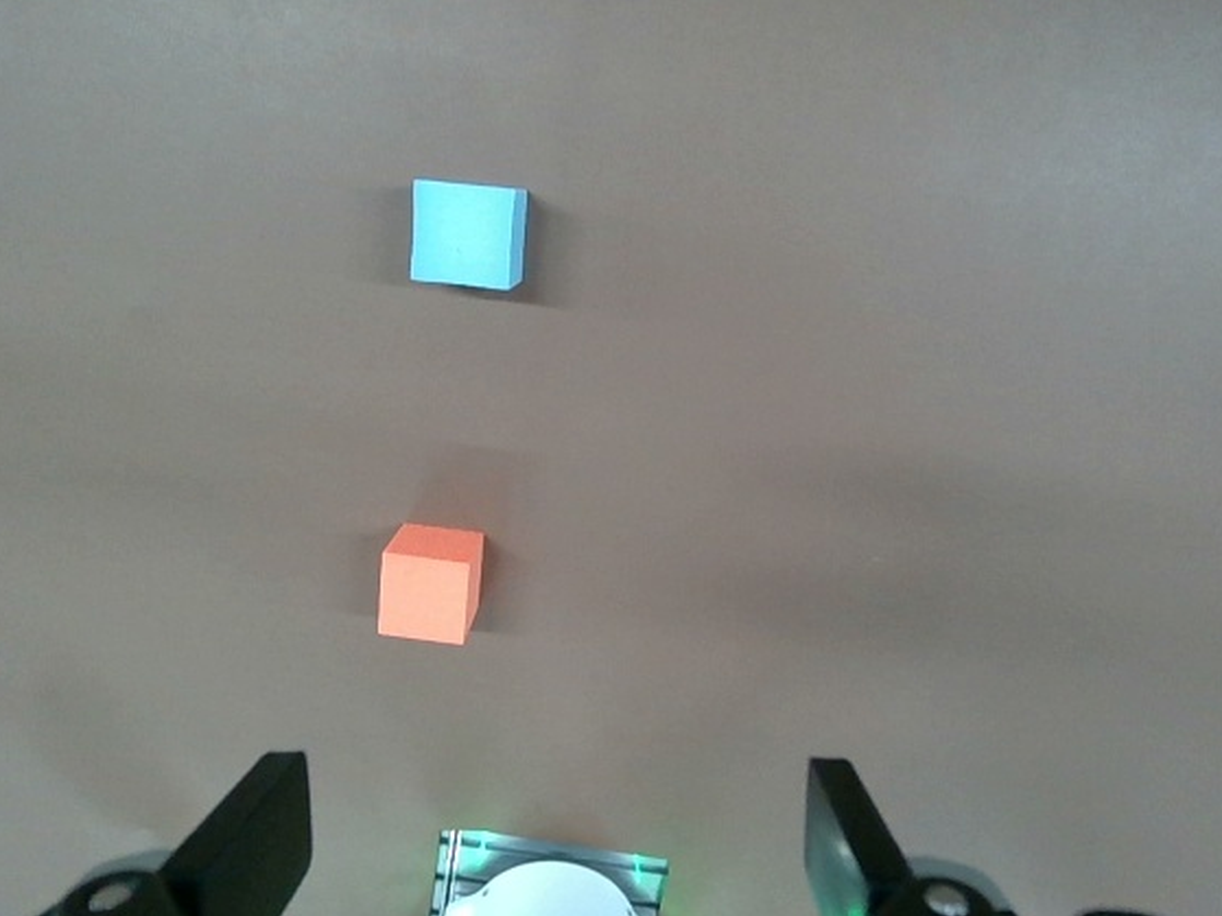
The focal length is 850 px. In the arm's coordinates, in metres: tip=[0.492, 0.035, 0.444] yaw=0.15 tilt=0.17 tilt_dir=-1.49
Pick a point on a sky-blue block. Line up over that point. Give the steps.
Sky-blue block: at (468, 226)
Where the gripper would land: (606, 377)
Gap right in the image ≈ -0.080 m
Gap up in the image ≈ 0.102 m
Image right, in the arm's axes = (cos(yaw), sin(yaw)) = (cos(0.15), sin(0.15)) = (0.989, 0.149)
Image up, in the arm's axes = (-sin(yaw), cos(yaw)) = (-0.149, 0.989)
Move = gap right × image right + gap up × image up = -0.080 × (0.989, 0.149) + 0.102 × (-0.149, 0.989) = (-0.094, 0.089) m
Goal = tip + move = (0.492, 0.035) + (-0.094, 0.089) = (0.398, 0.124) m
Length of the move = √((-0.094)² + 0.089²) = 0.129 m
Already lined up (within 0.02 m)? 0.129 ≥ 0.02, so no
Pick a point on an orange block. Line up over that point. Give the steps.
Orange block: at (429, 576)
Where the gripper would land: (606, 377)
Gap right in the image ≈ -0.121 m
Gap up in the image ≈ -0.126 m
Image right, in the arm's axes = (cos(yaw), sin(yaw)) = (cos(0.15), sin(0.15)) = (0.989, 0.149)
Image up, in the arm's axes = (-sin(yaw), cos(yaw)) = (-0.149, 0.989)
Move = gap right × image right + gap up × image up = -0.121 × (0.989, 0.149) + (-0.126) × (-0.149, 0.989) = (-0.101, -0.143) m
Goal = tip + move = (0.492, 0.035) + (-0.101, -0.143) = (0.391, -0.108) m
Length of the move = √((-0.101)² + (-0.143)²) = 0.175 m
Already lined up (within 0.02 m)? 0.175 ≥ 0.02, so no
